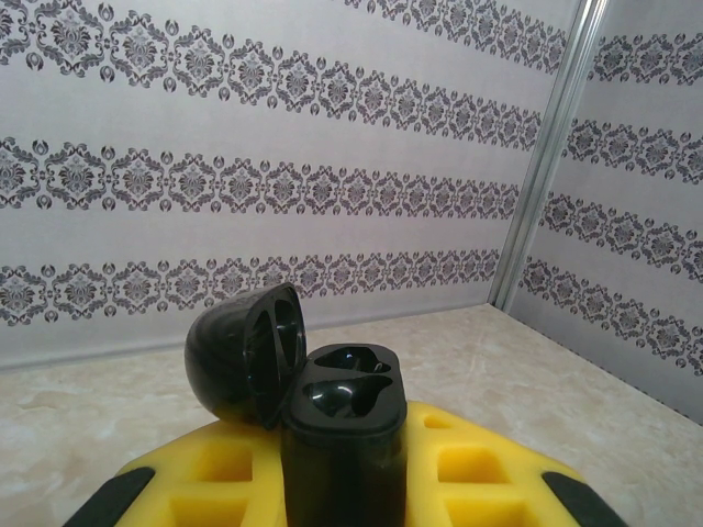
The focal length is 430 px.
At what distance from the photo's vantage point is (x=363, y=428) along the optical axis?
6.3 centimetres

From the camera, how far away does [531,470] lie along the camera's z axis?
0.06 m

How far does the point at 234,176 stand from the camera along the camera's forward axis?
540 millimetres

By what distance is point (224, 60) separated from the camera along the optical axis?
0.48 metres

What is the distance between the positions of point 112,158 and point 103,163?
0.01 m

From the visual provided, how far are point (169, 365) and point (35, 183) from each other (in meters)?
0.24

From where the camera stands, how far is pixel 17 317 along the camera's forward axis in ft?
1.54

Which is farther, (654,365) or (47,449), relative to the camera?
(654,365)

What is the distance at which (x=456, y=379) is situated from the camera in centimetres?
59.1

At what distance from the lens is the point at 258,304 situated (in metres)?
0.08

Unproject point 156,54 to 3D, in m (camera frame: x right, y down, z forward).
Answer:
(-0.196, -0.223, 0.448)

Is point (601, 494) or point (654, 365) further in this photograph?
point (654, 365)

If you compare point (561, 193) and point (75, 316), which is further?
point (561, 193)

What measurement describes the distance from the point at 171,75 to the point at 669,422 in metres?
0.76

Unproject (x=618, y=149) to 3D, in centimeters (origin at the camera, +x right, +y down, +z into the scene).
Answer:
(46.2, -19.7, 71.8)

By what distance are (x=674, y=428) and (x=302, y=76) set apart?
668mm

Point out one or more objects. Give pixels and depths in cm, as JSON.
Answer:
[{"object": "black charging case", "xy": [347, 401], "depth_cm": 8.0}]

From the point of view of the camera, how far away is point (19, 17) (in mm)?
384
